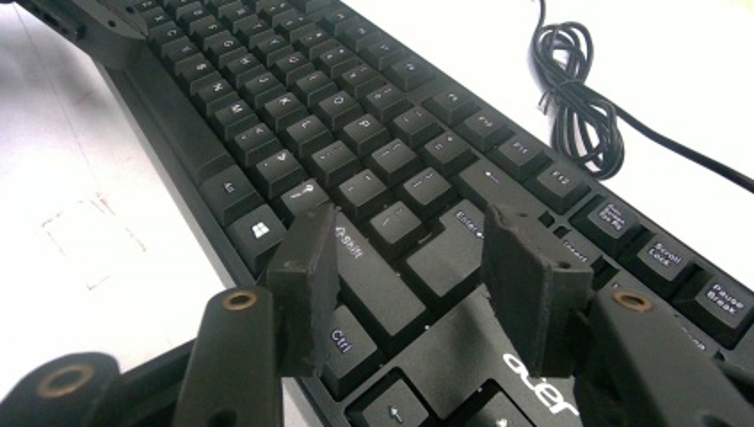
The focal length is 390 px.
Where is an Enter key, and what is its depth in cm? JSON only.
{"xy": [443, 264], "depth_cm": 12.4}
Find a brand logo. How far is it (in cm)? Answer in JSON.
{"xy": [548, 394], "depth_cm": 10.6}
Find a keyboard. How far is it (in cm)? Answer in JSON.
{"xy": [294, 111], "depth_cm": 16.4}
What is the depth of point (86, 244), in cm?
15.0
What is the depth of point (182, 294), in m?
0.14
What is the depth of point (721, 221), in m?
0.16
